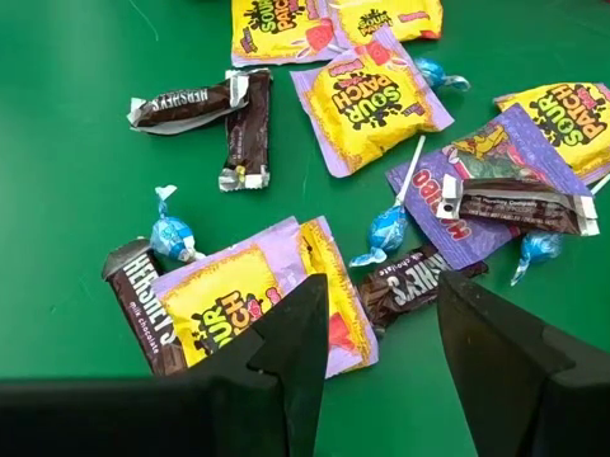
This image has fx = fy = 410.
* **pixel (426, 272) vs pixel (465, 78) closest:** Pixel (426, 272)
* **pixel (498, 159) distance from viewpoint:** 23.4 cm
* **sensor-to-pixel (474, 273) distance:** 20.8 cm
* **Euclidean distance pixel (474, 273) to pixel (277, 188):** 12.1 cm
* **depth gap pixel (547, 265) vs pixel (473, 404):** 13.4 cm
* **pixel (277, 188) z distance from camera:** 24.9 cm
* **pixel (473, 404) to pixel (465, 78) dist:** 24.0 cm
